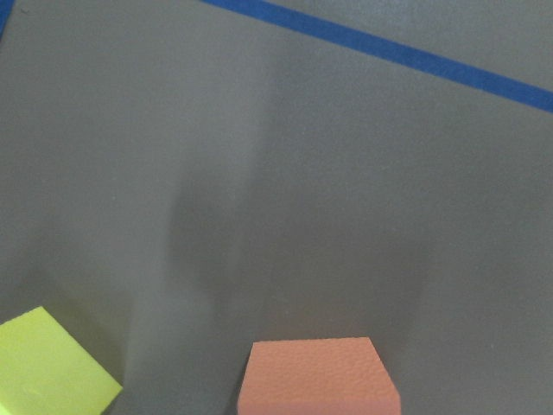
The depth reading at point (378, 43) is 20.4 centimeters.
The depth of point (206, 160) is 20.8 centimeters.
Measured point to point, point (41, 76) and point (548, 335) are 29.7 centimeters apart.
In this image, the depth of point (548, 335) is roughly 20.4 centimeters.
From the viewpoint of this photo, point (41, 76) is 21.1 centimeters away.
